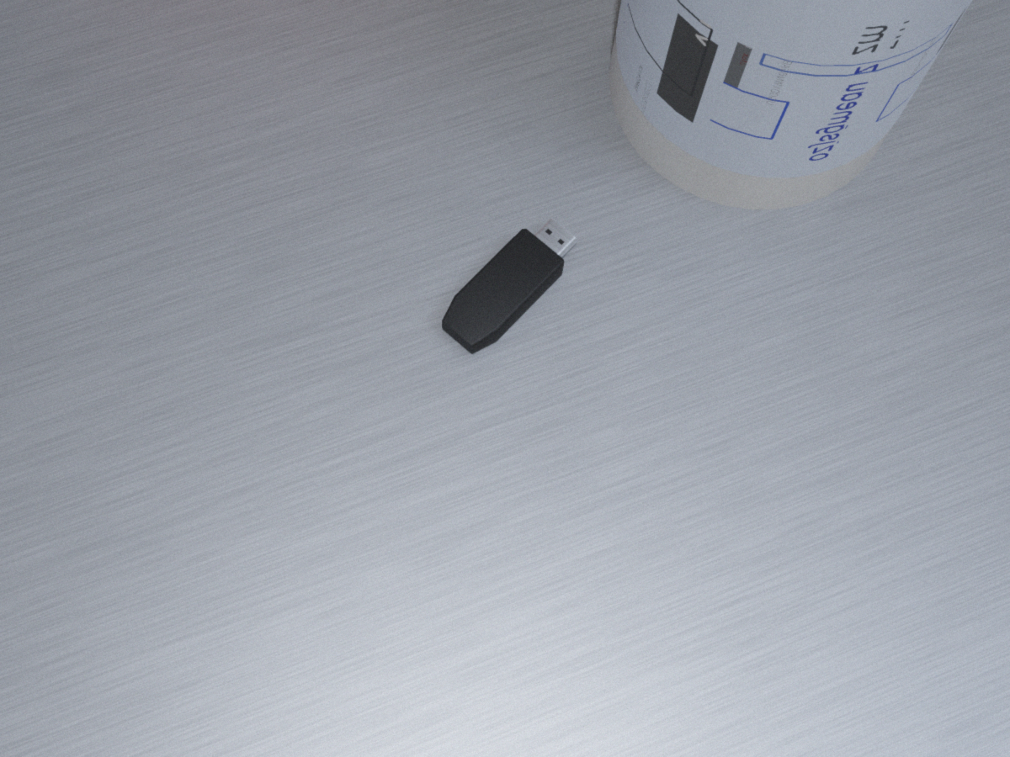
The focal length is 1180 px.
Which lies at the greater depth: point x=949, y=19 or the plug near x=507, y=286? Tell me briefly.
The plug near x=507, y=286 is more distant.
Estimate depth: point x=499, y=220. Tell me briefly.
About 272 millimetres from the camera.
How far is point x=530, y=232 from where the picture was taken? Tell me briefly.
The camera is 263 millimetres from point x=530, y=232.
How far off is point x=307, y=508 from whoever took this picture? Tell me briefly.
Depth: 248 millimetres.
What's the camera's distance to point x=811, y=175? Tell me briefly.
Maybe 262 millimetres.
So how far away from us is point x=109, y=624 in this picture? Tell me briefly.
Estimated at 239 millimetres.
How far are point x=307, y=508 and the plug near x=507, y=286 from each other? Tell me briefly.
Straight line: 64 millimetres.
